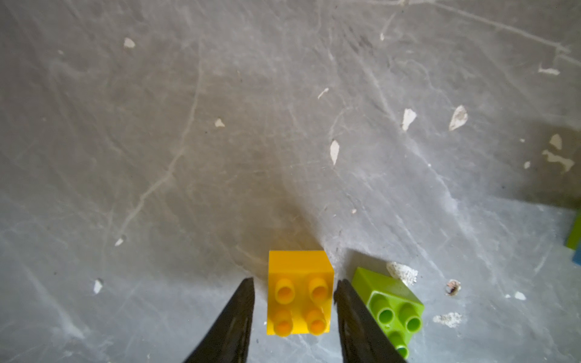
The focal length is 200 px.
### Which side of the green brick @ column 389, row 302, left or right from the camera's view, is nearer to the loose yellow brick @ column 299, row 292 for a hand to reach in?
Left

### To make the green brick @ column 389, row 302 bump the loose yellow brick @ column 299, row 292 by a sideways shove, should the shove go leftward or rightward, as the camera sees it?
Leftward

